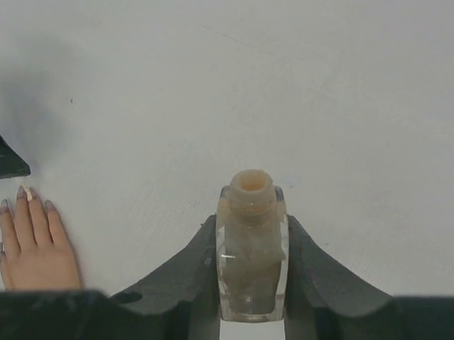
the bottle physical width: 21 mm
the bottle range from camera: 110 mm
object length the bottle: 45 mm
